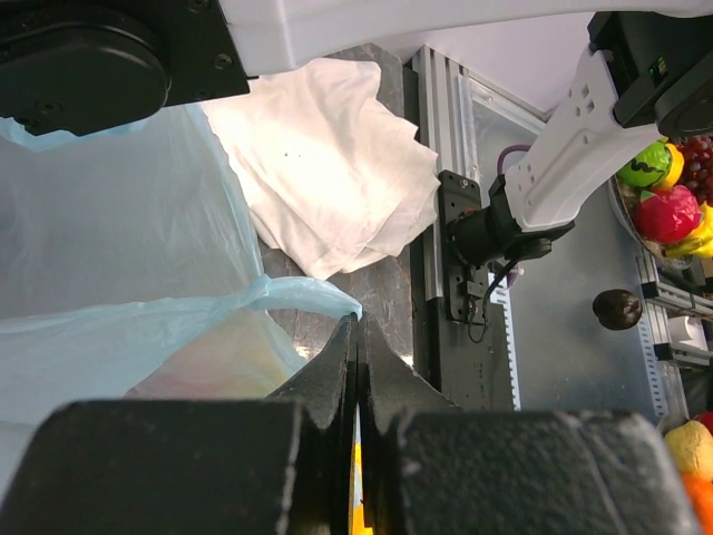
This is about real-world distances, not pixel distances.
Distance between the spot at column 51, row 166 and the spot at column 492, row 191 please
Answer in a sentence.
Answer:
The segment joining the spot at column 51, row 166 and the spot at column 492, row 191 has a length of 39.1 cm.
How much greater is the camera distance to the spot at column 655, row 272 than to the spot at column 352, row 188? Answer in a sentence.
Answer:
Behind the spot at column 352, row 188, at a greater camera distance, sits the spot at column 655, row 272, by 37.7 cm.
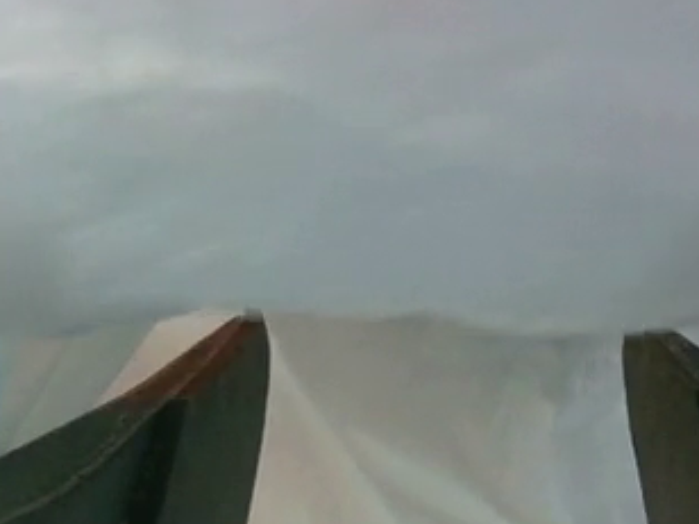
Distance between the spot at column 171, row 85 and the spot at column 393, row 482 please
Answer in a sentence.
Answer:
The segment joining the spot at column 171, row 85 and the spot at column 393, row 482 has a length of 12.0 cm.
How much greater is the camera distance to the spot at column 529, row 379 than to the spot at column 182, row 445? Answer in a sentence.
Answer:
Behind the spot at column 182, row 445, at a greater camera distance, sits the spot at column 529, row 379, by 11.9 cm.
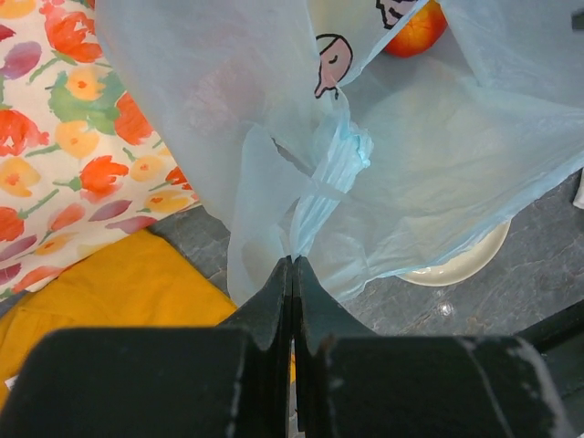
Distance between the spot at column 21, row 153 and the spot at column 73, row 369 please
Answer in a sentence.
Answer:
The segment joining the spot at column 21, row 153 and the spot at column 73, row 369 has a length of 30.5 cm.
